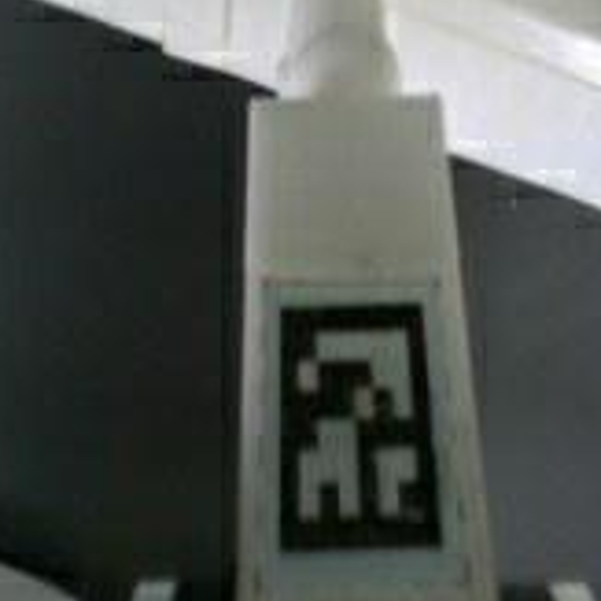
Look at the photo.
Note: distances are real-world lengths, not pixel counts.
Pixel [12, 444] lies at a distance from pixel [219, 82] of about 18.4 centimetres.
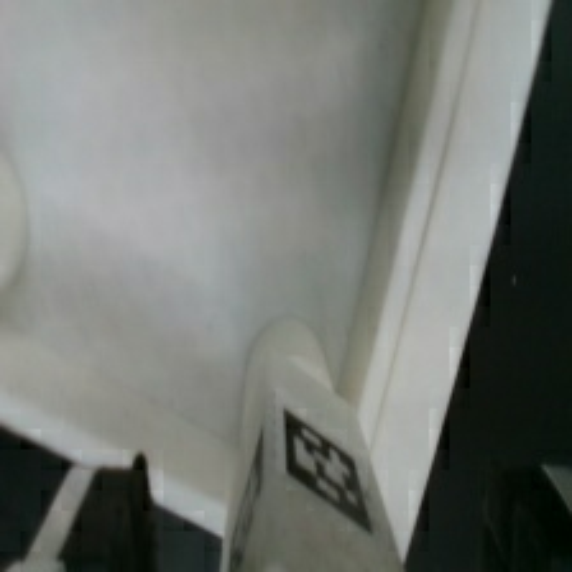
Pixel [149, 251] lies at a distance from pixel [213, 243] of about 2.3 centimetres.
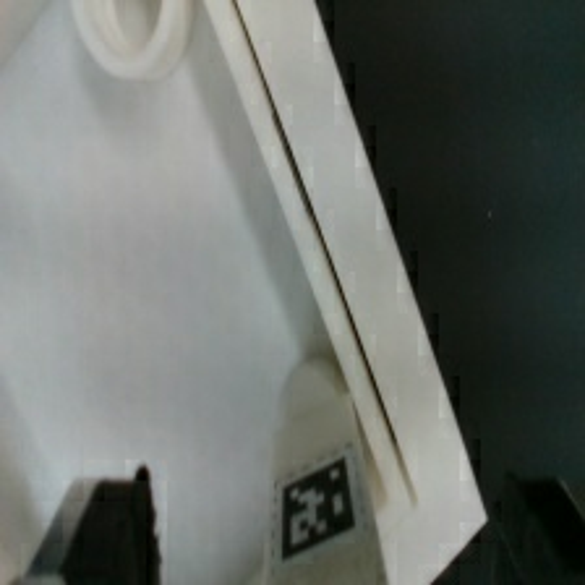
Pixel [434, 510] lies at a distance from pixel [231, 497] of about 8.4 centimetres.
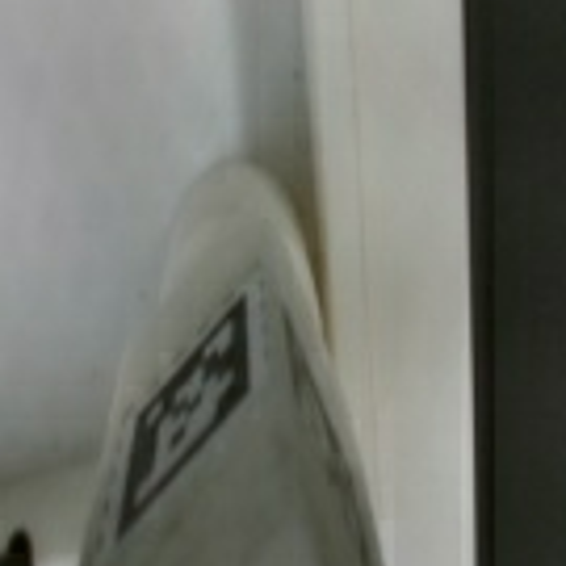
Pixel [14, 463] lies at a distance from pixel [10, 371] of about 1.3 centimetres.
